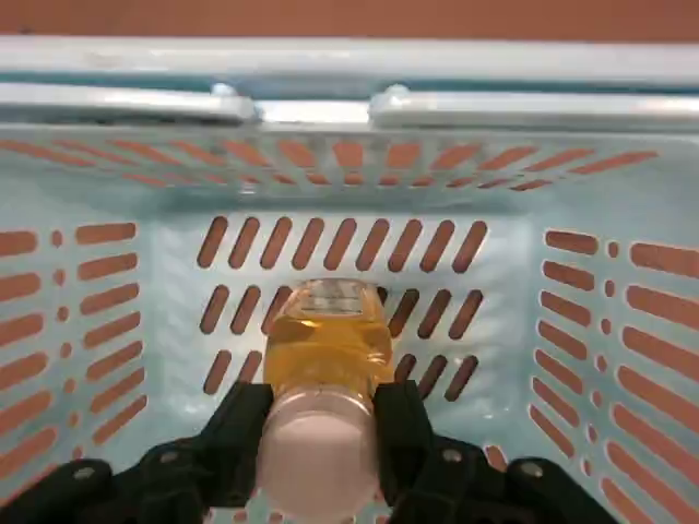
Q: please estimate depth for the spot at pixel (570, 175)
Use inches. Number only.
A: 7.5
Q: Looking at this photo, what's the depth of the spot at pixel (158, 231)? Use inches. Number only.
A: 11.2
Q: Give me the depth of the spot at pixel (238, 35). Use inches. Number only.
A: 10.7
